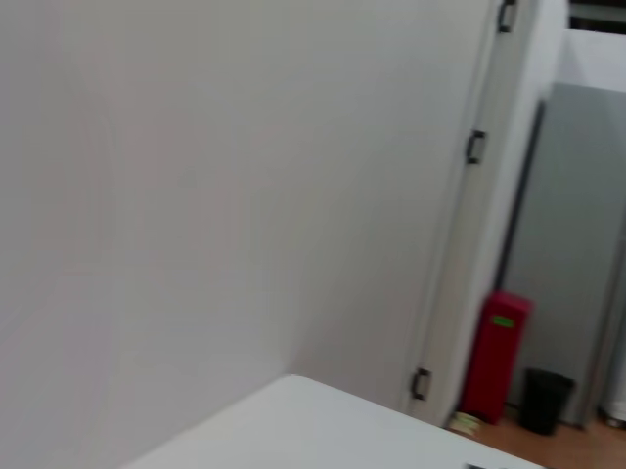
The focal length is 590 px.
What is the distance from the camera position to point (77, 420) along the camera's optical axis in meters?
0.42

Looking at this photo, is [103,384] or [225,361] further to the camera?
[225,361]

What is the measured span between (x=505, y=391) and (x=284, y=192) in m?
2.22

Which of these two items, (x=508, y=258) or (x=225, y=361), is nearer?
(x=225, y=361)

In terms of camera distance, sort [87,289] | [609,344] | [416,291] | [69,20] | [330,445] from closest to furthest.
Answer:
[69,20]
[87,289]
[330,445]
[416,291]
[609,344]

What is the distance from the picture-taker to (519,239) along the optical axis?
8.920ft

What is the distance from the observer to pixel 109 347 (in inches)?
17.14

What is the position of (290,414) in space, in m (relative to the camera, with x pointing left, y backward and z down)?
(0.018, -0.647, 0.193)

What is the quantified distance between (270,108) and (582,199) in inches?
94.99

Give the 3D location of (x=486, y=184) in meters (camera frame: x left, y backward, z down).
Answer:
(-0.620, -2.062, -0.183)

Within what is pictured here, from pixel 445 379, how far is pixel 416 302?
0.94 metres

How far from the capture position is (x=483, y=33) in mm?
1354

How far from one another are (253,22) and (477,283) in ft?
6.33

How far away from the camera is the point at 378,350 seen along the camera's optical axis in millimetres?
1148

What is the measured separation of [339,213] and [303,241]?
0.10 meters

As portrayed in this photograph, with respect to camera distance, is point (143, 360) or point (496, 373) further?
point (496, 373)

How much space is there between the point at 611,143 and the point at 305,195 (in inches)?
92.49

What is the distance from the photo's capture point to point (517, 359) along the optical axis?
2.74 metres

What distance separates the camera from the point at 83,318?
0.40 meters

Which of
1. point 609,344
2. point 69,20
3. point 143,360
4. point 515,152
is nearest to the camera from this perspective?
point 69,20

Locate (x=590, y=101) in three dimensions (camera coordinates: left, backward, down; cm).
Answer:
(-123.8, -262.6, -59.5)

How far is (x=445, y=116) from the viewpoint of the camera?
1.20 metres

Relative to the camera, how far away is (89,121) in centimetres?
36.3
